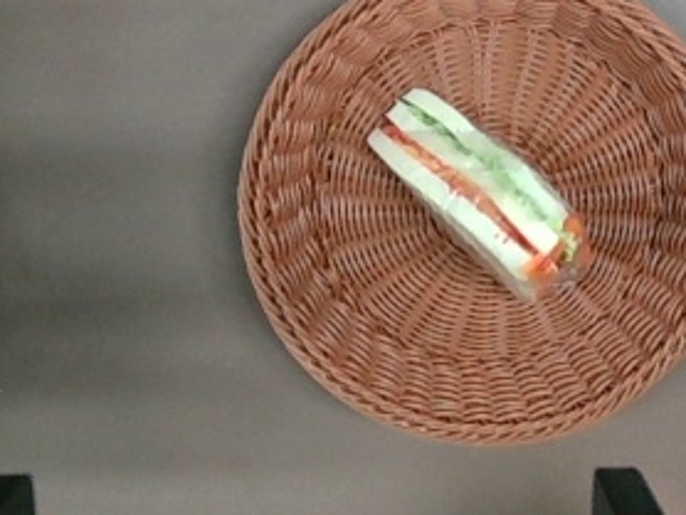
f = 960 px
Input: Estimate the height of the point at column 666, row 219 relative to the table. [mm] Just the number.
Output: 22
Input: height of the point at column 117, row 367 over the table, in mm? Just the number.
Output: 0
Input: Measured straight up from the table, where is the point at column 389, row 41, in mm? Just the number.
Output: 23
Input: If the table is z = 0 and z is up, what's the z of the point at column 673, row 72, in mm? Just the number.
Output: 51
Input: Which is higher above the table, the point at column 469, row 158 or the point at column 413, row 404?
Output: point at column 469, row 158
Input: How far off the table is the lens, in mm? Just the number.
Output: 593
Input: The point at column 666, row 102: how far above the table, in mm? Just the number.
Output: 33
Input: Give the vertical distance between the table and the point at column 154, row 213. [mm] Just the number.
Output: 0
